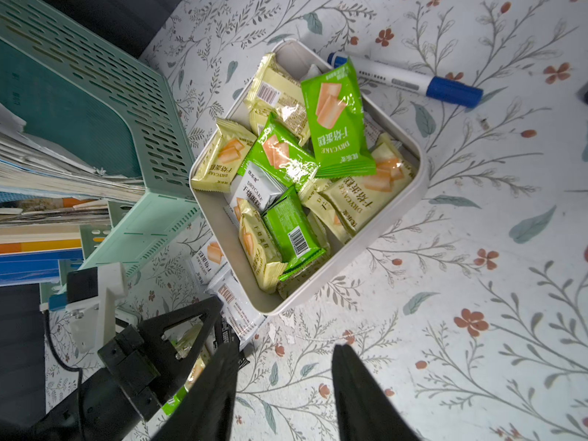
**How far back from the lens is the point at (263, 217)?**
26.6 centimeters

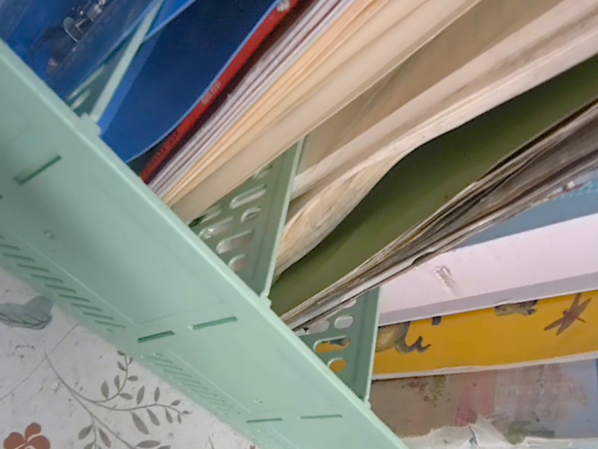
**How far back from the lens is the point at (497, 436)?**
23.2 centimeters

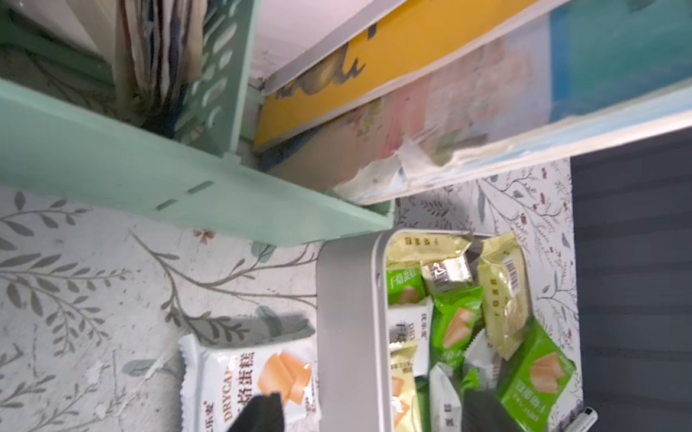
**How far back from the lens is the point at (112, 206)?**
18.7 centimeters

